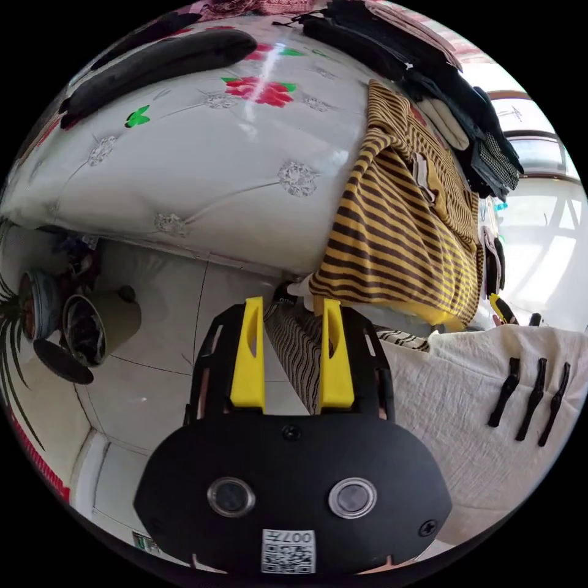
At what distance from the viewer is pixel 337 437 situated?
0.145 feet

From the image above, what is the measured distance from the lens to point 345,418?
1.95 inches

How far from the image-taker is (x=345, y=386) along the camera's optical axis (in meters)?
0.07

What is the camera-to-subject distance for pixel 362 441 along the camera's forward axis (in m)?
0.04

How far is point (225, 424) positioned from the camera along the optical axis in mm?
47

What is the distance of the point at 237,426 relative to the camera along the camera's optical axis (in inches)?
1.82

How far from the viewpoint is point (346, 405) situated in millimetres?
60

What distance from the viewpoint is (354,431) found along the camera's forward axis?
45mm

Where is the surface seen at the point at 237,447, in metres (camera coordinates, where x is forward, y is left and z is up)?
(0.040, 0.018, -0.047)

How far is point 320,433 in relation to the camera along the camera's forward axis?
0.149ft
